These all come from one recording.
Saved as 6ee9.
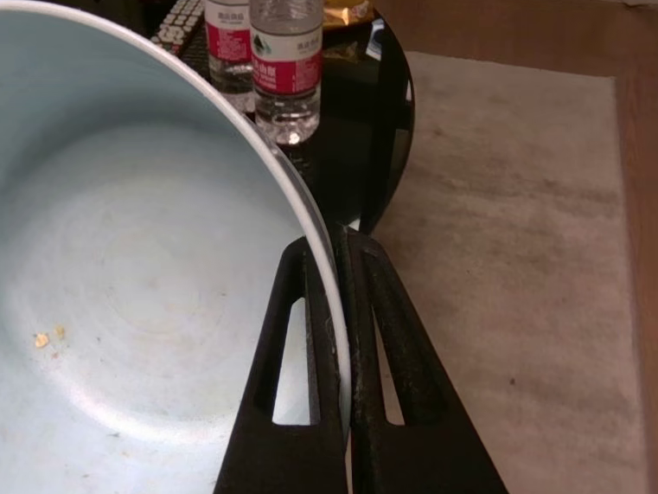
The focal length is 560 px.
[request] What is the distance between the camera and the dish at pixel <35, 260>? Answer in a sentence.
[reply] The depth of the dish at pixel <35, 260> is 23cm.
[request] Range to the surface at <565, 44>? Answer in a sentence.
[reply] The surface at <565, 44> has a depth from the camera of 158cm.
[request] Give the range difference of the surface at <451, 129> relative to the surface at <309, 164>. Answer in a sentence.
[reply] With the surface at <309, 164> set to zero depth, the surface at <451, 129> sits at 77cm.
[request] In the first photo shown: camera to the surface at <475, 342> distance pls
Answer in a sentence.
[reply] Judging by eye, the surface at <475, 342> is 94cm from the camera.
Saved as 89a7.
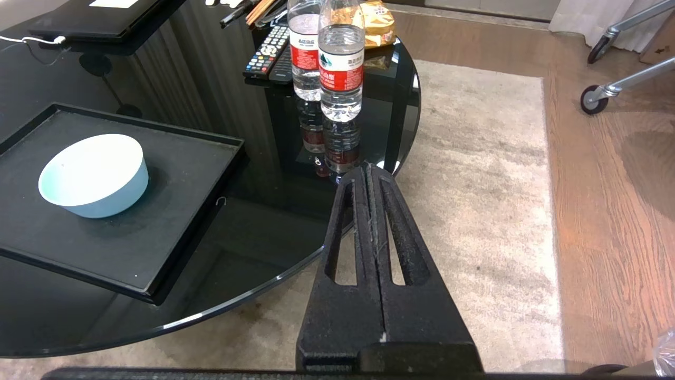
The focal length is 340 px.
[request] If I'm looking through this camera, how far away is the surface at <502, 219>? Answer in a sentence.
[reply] Looking through the camera, the surface at <502, 219> is about 95cm away.
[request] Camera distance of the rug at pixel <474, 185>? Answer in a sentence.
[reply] The distance from the camera to the rug at pixel <474, 185> is 103cm.
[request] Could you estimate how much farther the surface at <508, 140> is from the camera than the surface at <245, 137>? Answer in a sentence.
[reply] Along the viewing axis, the surface at <508, 140> lies beyond the surface at <245, 137> by 62cm.
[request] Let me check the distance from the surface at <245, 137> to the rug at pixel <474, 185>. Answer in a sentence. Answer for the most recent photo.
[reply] The Euclidean distance from the surface at <245, 137> to the rug at pixel <474, 185> measures 75cm.
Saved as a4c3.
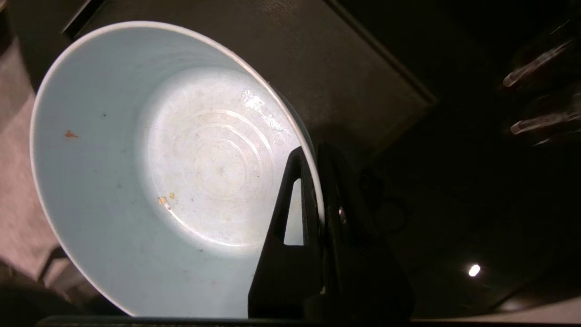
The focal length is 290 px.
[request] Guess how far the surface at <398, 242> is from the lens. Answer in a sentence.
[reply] The surface at <398, 242> is at a depth of 29cm.
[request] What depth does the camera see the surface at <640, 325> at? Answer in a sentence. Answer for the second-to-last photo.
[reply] The depth of the surface at <640, 325> is 78cm.
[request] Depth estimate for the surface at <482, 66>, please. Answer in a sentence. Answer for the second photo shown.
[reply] The z-distance from the camera to the surface at <482, 66> is 144cm.
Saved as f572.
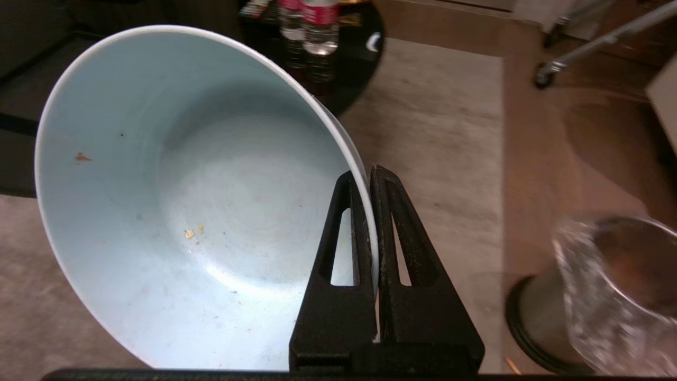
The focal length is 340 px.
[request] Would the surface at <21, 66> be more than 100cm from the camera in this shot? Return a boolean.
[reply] false
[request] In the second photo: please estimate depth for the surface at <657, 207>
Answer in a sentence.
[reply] The range from the camera to the surface at <657, 207> is 99cm.
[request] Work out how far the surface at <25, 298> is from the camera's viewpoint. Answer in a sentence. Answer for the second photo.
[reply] The estimated depth of the surface at <25, 298> from the camera is 36cm.
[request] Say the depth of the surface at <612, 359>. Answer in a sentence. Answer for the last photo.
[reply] The distance from the camera to the surface at <612, 359> is 59cm.
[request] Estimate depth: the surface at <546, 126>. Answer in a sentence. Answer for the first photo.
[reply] The photo places the surface at <546, 126> at a depth of 133cm.
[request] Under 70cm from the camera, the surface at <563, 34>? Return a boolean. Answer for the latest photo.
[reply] false
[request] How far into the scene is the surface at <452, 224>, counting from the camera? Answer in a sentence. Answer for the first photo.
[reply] Judging by eye, the surface at <452, 224> is 112cm from the camera.
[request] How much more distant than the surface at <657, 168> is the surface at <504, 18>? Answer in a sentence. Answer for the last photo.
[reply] The distance from the camera to the surface at <504, 18> exceeds that to the surface at <657, 168> by 63cm.
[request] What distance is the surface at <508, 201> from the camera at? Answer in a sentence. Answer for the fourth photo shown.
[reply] The surface at <508, 201> has a depth from the camera of 104cm.
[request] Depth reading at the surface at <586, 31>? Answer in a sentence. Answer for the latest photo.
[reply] The camera sees the surface at <586, 31> at a depth of 166cm.
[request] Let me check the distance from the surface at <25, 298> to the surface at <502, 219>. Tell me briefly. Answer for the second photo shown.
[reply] Straight-line distance, the surface at <25, 298> to the surface at <502, 219>: 99cm.
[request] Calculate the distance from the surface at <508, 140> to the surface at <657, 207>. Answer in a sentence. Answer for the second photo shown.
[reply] As the crow flies, the surface at <508, 140> to the surface at <657, 207> is 45cm.
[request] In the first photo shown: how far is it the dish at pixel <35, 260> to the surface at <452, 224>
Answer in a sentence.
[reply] A straight line from the dish at pixel <35, 260> to the surface at <452, 224> would be 97cm long.
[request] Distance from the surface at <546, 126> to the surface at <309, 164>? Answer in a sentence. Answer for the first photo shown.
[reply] The distance from the surface at <309, 164> to the surface at <546, 126> is 96cm.
